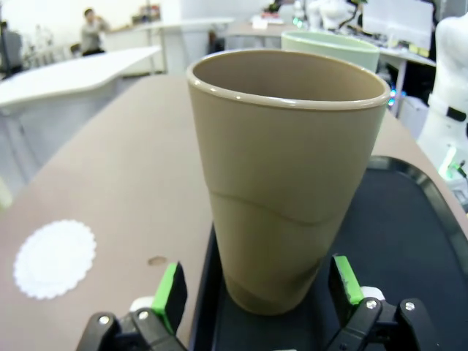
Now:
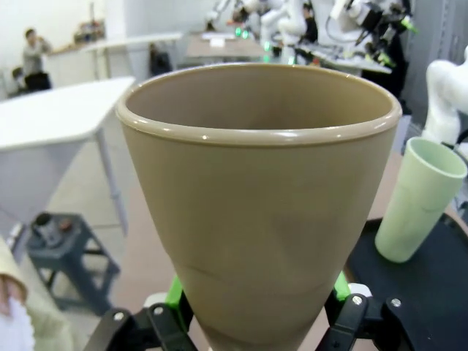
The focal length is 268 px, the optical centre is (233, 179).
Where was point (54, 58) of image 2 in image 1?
[112, 36]
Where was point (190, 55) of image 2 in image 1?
[228, 34]
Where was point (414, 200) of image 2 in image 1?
hidden
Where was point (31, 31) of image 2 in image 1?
[90, 11]
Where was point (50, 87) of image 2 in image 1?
hidden
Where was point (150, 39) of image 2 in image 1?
[204, 21]
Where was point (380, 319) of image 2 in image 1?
on the gripper
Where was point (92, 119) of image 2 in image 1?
[105, 75]
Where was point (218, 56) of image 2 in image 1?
[255, 35]
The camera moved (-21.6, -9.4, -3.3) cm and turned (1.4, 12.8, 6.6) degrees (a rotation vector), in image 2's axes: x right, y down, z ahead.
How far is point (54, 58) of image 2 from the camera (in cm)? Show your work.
Match in image 1: (112, 36)
Lens distortion: too large to triangulate
Depth by eye ≈ 280.5 cm
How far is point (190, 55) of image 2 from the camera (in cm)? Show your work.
Match in image 1: (228, 34)
Lens distortion: too large to triangulate
Depth by eye ≈ 159.9 cm
